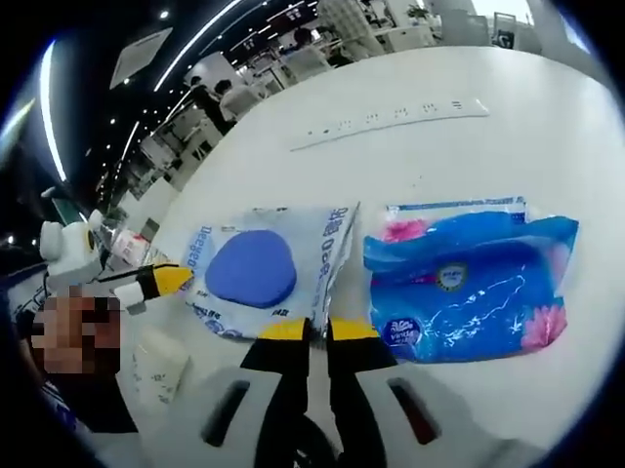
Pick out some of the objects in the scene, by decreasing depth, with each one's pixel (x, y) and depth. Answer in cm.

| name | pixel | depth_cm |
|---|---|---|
| white office chair | [238, 103] | 217.5 |
| white office chair | [305, 63] | 169.7 |
| blue sponge | [254, 268] | 17.1 |

